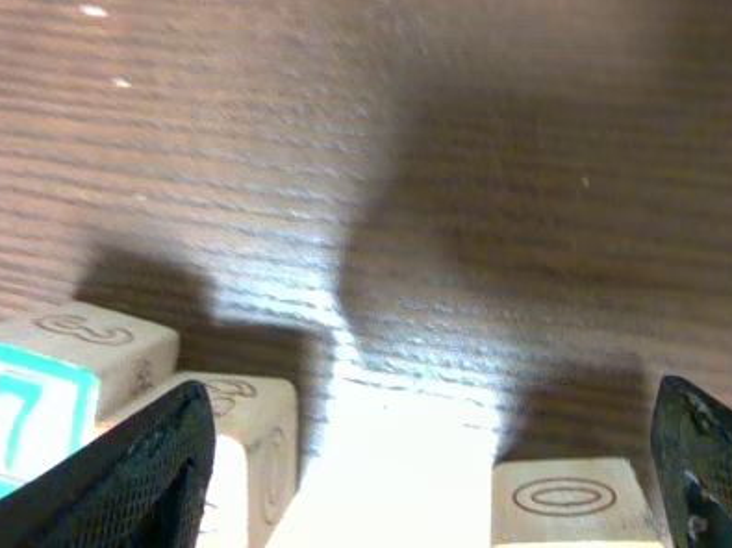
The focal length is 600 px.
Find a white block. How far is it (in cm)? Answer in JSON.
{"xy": [569, 502], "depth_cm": 11.6}
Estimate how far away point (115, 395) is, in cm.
11.6
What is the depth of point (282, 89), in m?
0.133
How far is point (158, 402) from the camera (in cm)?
8.3
